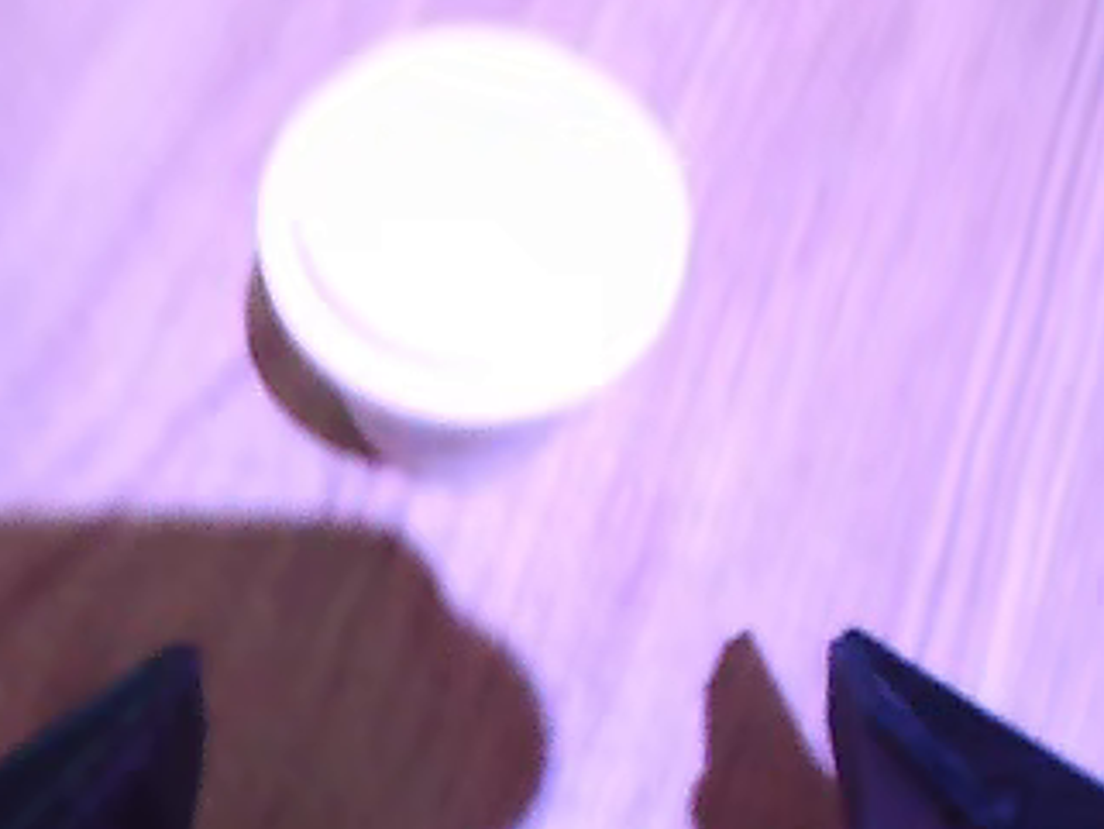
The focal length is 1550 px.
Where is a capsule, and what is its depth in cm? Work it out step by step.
Position in the image: (472, 239)
Edge pixels: (299, 359), (641, 103)
Apparent size = √((641 - 299)² + (359 - 103)²) = 427 px
Actual size ≈ 3.8 cm
Distance from the camera = focal length × actual size / apparent size = 1550 × 3.8 / 427 = 13.8 cm
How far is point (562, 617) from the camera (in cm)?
15.9
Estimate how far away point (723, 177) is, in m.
0.181
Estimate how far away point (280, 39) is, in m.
0.187
